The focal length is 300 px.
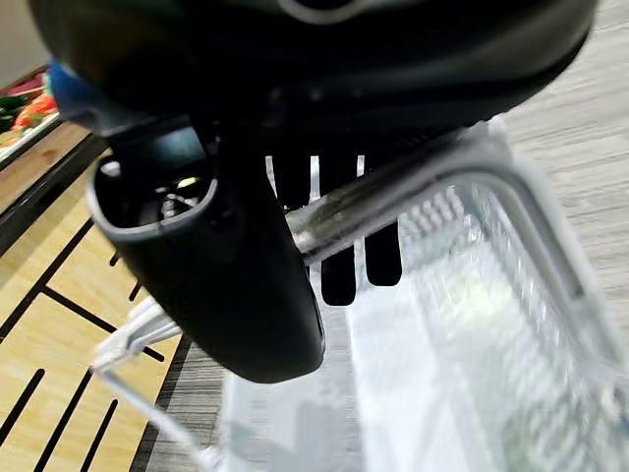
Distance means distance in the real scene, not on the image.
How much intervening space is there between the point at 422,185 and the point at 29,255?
28.44 inches

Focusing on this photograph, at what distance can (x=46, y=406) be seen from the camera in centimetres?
53.0

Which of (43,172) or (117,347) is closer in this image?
(117,347)

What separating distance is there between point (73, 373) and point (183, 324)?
0.720 m

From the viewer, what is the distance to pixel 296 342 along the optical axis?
0.082m

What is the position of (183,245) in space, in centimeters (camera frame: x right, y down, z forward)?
(-2.2, 0.0, 5.1)

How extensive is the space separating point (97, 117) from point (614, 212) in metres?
1.016

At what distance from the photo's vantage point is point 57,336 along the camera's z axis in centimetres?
57.1

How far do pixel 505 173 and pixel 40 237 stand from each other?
29.57 inches

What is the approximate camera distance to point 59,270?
597 mm

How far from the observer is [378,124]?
59mm

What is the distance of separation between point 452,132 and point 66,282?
76.5 centimetres

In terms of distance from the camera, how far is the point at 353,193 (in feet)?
0.270

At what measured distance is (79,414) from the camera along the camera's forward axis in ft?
1.894

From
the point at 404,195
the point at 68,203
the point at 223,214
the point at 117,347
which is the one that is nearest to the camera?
the point at 223,214

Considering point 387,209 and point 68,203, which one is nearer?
point 387,209

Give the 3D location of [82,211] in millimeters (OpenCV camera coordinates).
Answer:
(-507, -75, 651)

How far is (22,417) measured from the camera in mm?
493

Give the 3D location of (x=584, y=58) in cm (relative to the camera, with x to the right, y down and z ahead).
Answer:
(110.6, -76.5, 119.0)

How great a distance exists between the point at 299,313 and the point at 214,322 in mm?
21

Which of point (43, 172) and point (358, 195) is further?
point (43, 172)

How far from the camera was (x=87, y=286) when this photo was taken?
0.647m

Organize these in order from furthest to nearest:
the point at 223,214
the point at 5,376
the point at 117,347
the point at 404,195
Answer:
the point at 5,376 → the point at 117,347 → the point at 404,195 → the point at 223,214
